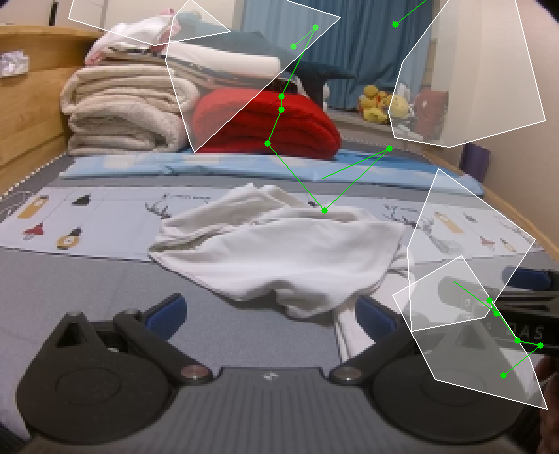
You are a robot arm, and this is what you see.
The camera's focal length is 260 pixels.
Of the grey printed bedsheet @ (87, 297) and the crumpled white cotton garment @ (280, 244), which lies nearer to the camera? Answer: the grey printed bedsheet
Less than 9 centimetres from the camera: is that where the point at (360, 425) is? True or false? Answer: true
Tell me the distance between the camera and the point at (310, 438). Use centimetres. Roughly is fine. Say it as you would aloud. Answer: four centimetres
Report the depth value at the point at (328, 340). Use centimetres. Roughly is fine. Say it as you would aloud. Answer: thirty-two centimetres
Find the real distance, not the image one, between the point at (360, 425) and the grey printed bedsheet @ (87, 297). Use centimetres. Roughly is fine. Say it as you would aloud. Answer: forty-two centimetres
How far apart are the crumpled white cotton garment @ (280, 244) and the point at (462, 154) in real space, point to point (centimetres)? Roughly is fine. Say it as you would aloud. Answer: one hundred fifty-eight centimetres
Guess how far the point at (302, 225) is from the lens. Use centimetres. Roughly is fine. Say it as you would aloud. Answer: forty-six centimetres
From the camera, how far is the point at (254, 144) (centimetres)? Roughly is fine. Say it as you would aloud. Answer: ninety-four centimetres
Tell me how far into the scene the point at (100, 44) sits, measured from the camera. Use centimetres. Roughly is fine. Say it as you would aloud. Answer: seventy-one centimetres
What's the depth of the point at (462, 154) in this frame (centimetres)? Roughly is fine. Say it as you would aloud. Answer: one hundred thirty centimetres
